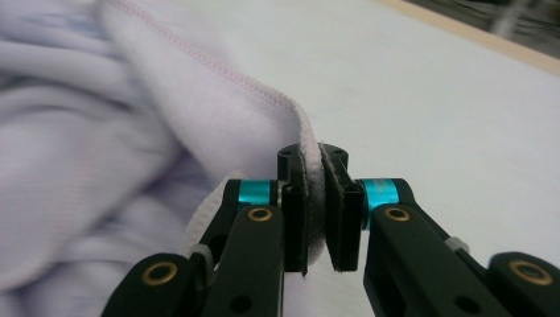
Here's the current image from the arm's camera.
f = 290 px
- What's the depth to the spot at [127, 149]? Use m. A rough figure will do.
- around 0.17 meters
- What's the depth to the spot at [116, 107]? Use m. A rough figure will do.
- around 0.19 meters
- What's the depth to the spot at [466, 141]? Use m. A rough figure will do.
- around 0.22 meters
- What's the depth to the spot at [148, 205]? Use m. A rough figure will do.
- around 0.16 meters
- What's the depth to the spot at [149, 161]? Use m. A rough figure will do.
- around 0.17 meters
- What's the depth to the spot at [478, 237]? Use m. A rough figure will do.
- around 0.18 meters
